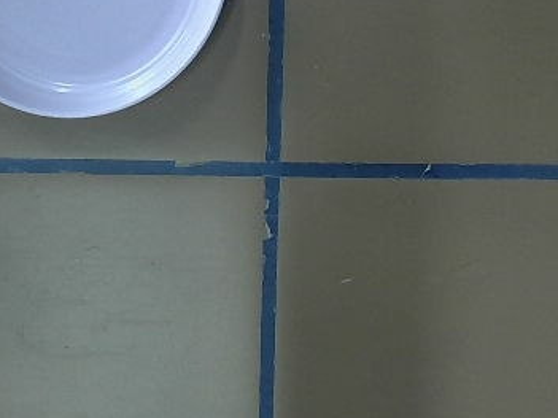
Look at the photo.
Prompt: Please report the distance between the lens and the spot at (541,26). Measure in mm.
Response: That's 489 millimeters.

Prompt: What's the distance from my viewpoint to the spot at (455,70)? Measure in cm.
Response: The camera is 48.9 centimeters from the spot at (455,70).

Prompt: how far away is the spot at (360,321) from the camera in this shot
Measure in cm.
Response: Estimated at 50.2 centimeters.

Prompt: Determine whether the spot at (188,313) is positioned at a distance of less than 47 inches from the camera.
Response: Yes.

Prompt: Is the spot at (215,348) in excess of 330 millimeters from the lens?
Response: Yes.

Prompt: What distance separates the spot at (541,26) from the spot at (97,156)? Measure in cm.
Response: About 29.8 centimeters, straight-line.

